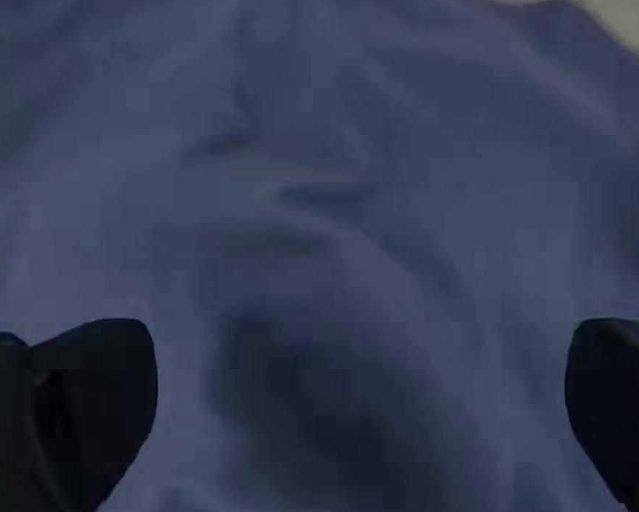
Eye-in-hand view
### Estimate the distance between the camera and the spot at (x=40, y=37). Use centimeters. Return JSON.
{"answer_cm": 18.3}

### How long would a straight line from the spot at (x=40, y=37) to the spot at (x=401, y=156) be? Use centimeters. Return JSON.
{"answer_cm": 21.3}

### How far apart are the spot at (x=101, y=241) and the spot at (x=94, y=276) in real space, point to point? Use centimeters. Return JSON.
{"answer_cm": 1.4}

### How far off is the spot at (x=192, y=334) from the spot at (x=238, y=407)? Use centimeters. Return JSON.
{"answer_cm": 2.9}

